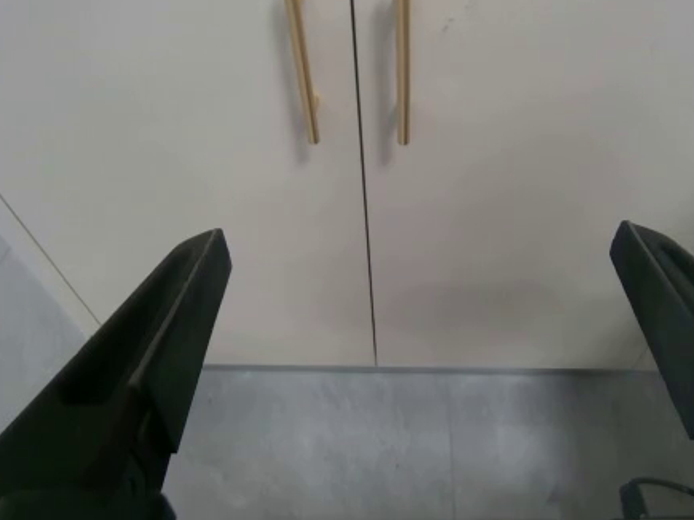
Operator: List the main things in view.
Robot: Cabinet doors, two handles, grey floor, gripper fingers
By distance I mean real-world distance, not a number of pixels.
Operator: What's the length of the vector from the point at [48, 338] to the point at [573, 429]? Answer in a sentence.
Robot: The point at [48, 338] and the point at [573, 429] sit about 0.802 metres from each other.
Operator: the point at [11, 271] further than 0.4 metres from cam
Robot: Yes
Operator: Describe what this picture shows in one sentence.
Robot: Two dark gripper fingers frame a pair of closed, pale cabinet doors with gold-coloured bar handles, above a grey floor.
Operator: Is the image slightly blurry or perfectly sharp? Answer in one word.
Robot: Blurry
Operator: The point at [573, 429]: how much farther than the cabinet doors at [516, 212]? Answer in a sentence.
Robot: Measured from the camera, the point at [573, 429] sits behind the cabinet doors at [516, 212] by 0.293 metres.
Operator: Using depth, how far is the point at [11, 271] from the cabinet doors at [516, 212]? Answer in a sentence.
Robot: The Euclidean distance from the point at [11, 271] to the cabinet doors at [516, 212] measures 0.603 metres.
